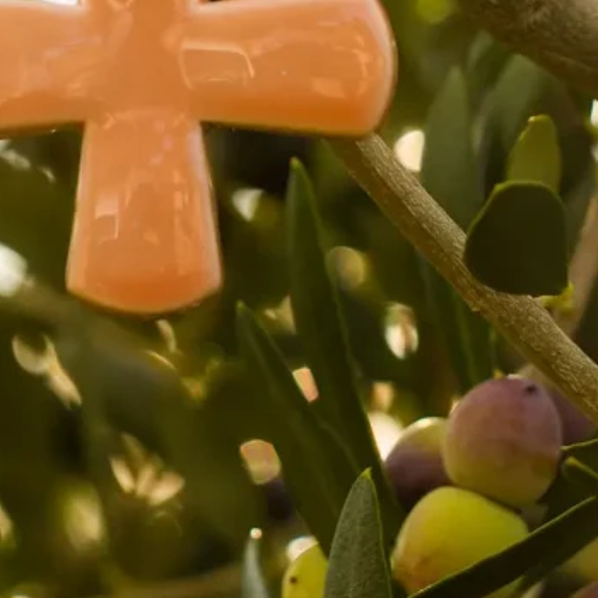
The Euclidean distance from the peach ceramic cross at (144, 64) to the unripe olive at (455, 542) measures 8 cm.
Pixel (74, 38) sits 26 cm from the camera.
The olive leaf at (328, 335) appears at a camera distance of 31 cm.
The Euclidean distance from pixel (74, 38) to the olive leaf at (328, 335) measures 7 cm.
